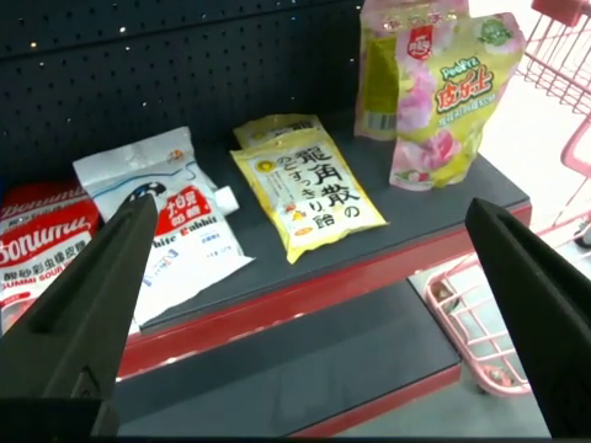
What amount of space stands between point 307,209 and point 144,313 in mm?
209

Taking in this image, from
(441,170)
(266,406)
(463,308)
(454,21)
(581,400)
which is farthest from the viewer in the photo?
(463,308)

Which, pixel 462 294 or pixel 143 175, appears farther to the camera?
pixel 462 294

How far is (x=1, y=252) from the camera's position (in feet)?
1.33

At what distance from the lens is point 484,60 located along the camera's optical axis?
46.4cm

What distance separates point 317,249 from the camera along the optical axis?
46.5 cm

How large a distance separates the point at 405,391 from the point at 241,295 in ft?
1.61

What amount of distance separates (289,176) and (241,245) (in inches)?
4.25

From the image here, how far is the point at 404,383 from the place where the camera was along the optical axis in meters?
0.75

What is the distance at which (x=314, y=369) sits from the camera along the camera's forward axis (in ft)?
2.48

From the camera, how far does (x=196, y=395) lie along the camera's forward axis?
718 mm

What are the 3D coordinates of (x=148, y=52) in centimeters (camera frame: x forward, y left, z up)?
(48.6, 17.9, 20.5)

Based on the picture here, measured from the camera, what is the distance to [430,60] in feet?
1.47

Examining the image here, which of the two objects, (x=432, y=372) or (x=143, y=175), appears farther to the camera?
(x=432, y=372)

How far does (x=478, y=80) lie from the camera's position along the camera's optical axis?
0.47m

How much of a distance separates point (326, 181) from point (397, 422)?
56.1cm

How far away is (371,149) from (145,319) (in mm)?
382

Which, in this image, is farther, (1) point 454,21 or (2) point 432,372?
(2) point 432,372

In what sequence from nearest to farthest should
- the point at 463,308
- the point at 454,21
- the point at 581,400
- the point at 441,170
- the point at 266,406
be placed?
the point at 581,400 → the point at 454,21 → the point at 441,170 → the point at 266,406 → the point at 463,308

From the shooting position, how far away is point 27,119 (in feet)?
1.58

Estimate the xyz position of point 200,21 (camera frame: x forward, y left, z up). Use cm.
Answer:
(48.6, 11.5, 24.1)

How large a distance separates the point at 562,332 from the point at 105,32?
0.51m

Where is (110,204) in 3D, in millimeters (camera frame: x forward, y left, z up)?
(441, 206, 18)
